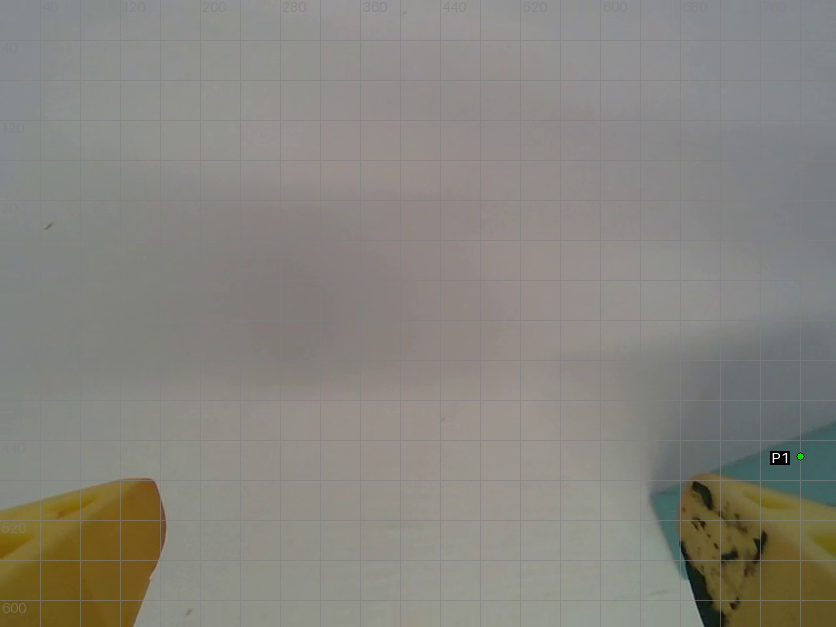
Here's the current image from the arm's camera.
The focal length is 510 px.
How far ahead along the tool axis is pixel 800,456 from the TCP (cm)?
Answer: The forward distance from the fingertips along the tool axis to pixel 800,456 is 15 cm.
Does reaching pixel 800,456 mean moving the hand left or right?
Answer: Horizontally, pixel 800,456 is offset from the gripper to the right.
